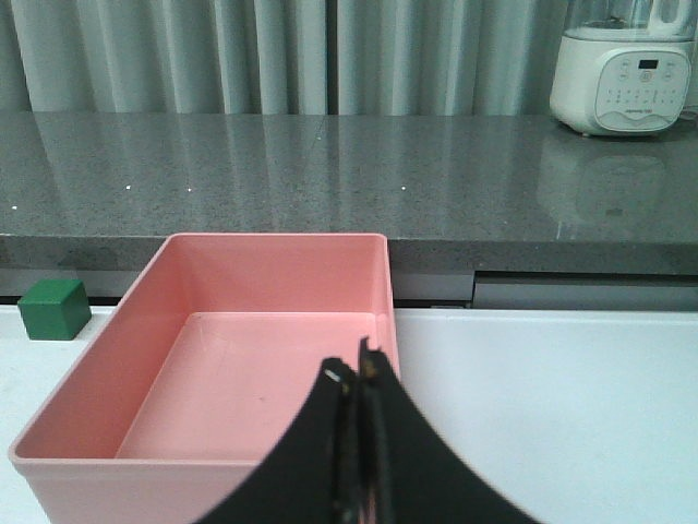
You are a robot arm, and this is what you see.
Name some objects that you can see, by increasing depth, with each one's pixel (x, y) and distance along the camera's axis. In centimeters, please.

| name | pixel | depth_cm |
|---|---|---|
| pink plastic bin | [207, 358] | 55.6 |
| green box | [51, 309] | 57.1 |
| white blender | [624, 67] | 88.4 |
| gray curtain | [308, 57] | 112.2 |

